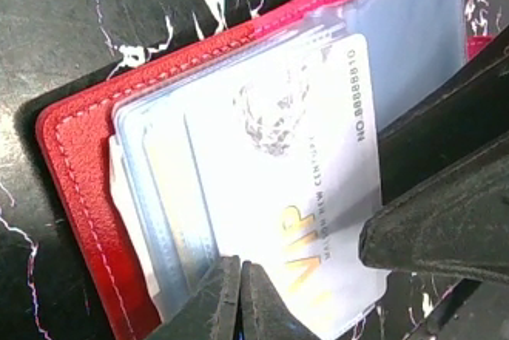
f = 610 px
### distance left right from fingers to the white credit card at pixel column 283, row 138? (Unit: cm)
Right 1.1cm.

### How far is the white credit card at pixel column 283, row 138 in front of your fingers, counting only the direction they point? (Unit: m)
0.024m.

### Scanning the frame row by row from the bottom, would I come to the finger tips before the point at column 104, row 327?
No.

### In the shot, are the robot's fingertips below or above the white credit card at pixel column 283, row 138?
Below.

